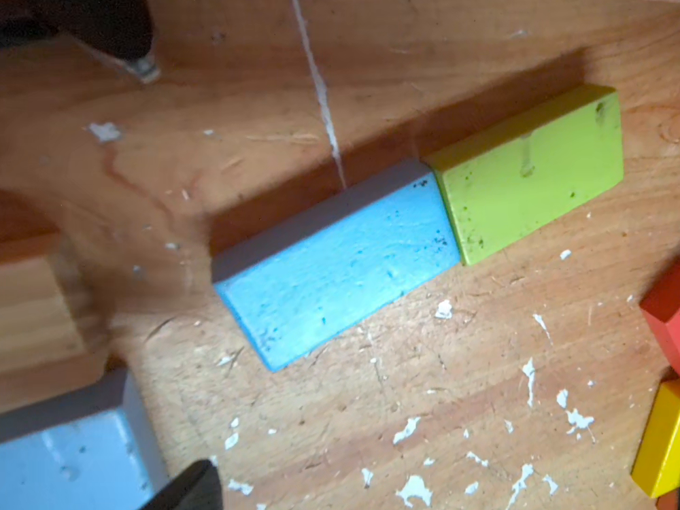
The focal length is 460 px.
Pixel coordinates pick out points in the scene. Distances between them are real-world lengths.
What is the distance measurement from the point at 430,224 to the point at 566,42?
0.224 ft

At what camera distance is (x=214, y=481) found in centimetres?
10.7

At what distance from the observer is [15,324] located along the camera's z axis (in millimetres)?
105

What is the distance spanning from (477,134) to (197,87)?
0.235 ft

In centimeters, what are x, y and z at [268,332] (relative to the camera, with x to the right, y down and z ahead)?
(-1.6, 1.7, 11.9)

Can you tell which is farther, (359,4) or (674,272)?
(674,272)

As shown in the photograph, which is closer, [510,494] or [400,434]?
[400,434]

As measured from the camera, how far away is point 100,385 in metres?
0.122

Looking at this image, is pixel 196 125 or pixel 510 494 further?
pixel 510 494

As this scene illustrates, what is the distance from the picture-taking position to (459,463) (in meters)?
0.178

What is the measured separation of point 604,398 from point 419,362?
0.103 meters

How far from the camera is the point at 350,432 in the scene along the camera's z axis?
15.7 cm

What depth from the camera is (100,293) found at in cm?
12.0

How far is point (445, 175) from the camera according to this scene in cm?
11.5

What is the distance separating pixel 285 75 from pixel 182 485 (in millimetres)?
82

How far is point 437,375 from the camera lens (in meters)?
0.158

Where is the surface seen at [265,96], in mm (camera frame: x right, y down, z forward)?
(-16, -35, 111)

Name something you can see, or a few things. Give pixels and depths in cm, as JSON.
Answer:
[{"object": "blue block", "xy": [336, 263], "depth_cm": 11.7}, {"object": "green block", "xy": [530, 168], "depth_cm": 12.1}]
